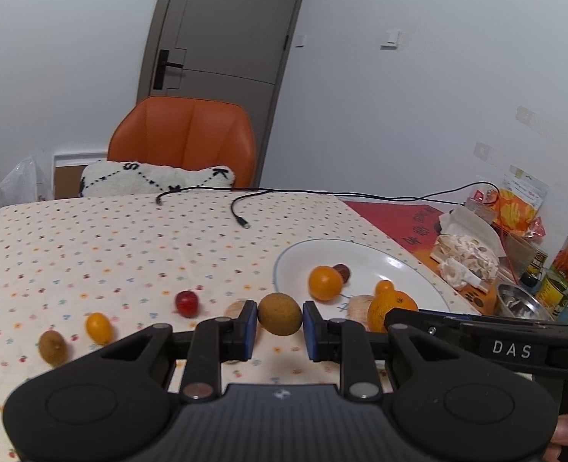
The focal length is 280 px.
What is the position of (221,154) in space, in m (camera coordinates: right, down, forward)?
(-0.197, -0.245, 0.865)

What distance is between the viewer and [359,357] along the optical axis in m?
0.076

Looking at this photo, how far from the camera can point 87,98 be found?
1.159 meters

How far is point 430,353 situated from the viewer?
0.078 m

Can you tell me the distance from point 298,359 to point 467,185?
872mm

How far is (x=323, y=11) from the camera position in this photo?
4.243ft

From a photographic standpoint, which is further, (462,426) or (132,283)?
(132,283)

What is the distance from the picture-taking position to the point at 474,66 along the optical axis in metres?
0.696

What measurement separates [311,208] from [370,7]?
120.2 centimetres

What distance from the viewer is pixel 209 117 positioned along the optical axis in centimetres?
85.8

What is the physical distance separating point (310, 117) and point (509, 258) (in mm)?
1272

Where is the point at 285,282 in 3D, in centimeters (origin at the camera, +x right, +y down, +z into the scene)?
(0.1, 5.2, 28.4)

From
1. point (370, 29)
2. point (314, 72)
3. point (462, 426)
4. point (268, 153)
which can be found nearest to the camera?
point (462, 426)

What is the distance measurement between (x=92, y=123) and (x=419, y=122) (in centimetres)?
163.2

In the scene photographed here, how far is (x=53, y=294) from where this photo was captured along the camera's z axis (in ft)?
0.697

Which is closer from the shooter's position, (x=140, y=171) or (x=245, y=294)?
(x=245, y=294)

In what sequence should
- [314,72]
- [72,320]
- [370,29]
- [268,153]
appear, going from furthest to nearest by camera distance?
[268,153], [314,72], [370,29], [72,320]

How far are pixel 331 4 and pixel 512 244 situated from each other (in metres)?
1.543

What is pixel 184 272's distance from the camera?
0.307m

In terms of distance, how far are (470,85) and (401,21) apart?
0.459 metres

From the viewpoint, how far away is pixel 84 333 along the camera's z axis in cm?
19.1

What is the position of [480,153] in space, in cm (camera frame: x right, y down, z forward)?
(64.9, -26.2, 74.9)

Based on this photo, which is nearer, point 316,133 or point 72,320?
point 72,320
